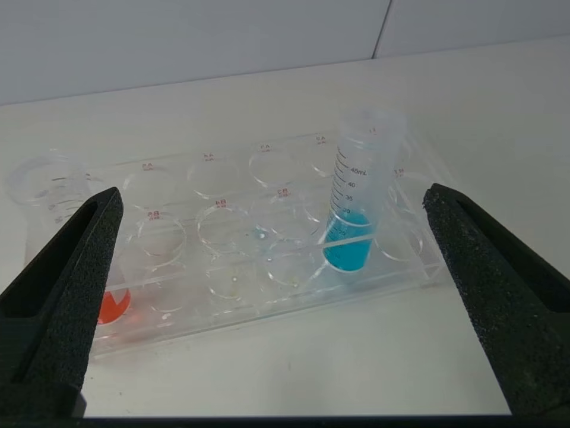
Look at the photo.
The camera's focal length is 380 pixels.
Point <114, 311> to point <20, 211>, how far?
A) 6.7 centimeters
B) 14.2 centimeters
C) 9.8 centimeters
B)
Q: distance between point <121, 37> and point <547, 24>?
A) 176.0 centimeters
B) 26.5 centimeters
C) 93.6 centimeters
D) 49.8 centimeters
D)
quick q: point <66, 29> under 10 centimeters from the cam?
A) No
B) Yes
A)
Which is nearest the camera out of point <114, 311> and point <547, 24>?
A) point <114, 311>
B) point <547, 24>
A)
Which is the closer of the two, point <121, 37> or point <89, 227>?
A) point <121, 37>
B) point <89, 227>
B)
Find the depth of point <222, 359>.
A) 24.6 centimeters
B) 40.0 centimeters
A)
